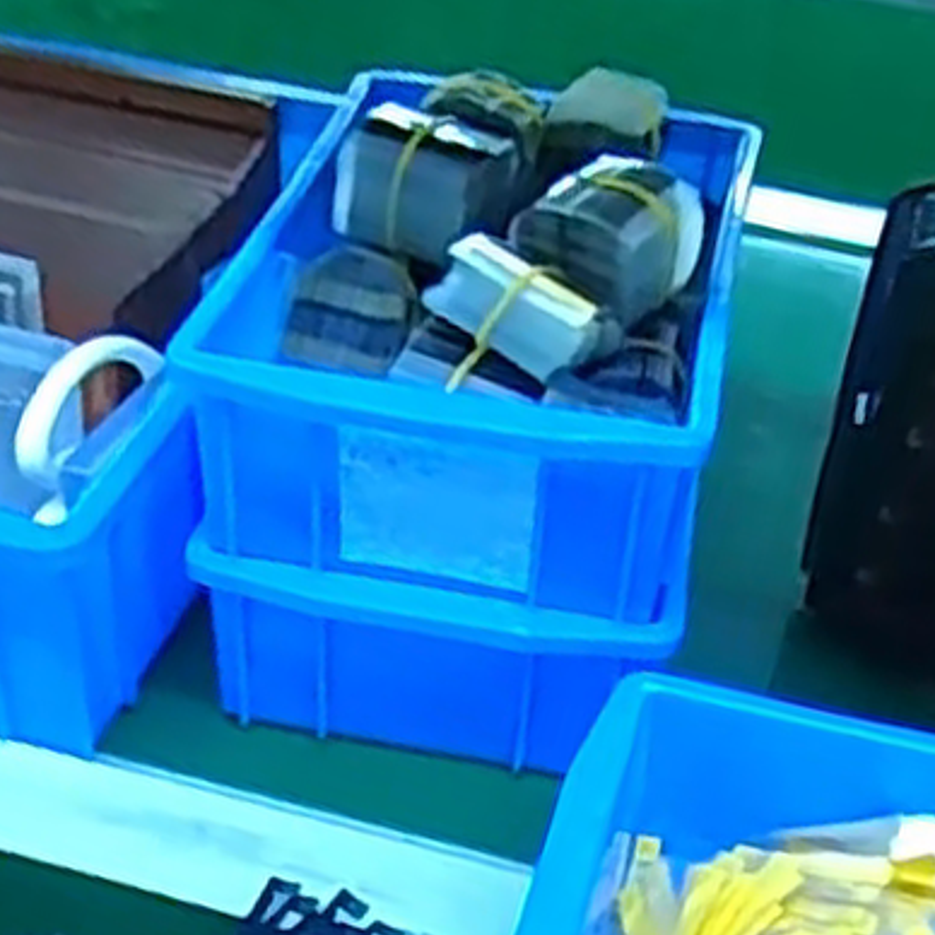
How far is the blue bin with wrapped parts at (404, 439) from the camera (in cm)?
45.9
